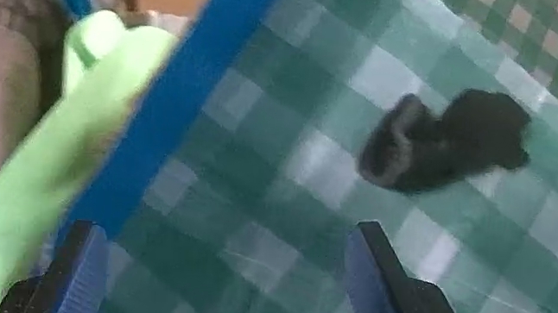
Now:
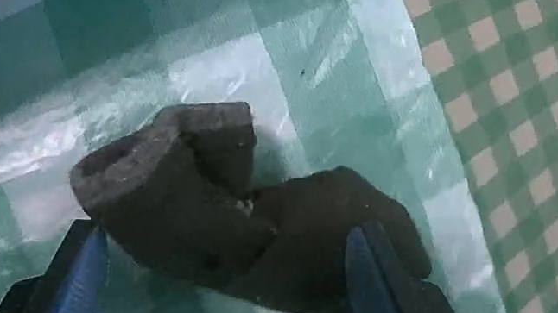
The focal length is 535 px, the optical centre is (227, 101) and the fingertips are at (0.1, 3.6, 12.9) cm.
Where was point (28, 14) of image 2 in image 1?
[260, 102]
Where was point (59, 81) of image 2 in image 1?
[303, 124]
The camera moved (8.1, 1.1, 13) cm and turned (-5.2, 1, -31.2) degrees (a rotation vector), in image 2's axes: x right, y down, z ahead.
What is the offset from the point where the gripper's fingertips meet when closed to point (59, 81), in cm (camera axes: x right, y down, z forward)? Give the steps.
Match in image 1: (303, 124)
Lens distortion: small
With the camera's turn undone = (303, 124) rotated by (5.2, -1, 31.2) degrees = (284, 111)
Parallax in x = 284 - 59 = 225 px
Pixels from centre = 284 - 227 = 57 px
Depth = (focal length * move right - pixels from centre * move ahead) / parallax = (535 * 8.1 - 57 * 13) / 225 = (4333.5 - 741) / 225 = 3592.5 / 225 = 16.0 cm
Right of the camera ≈ -5.2 cm
Down from the camera ≈ -0.6 cm
From the fingertips = (right, down, depth) - fingertips = (-5.2, -0.6, 16.0) - (0.1, 3.6, 12.9) = (-5.3, -4.2, 3.1) cm
If I closed now, would that point be between the fingertips? no
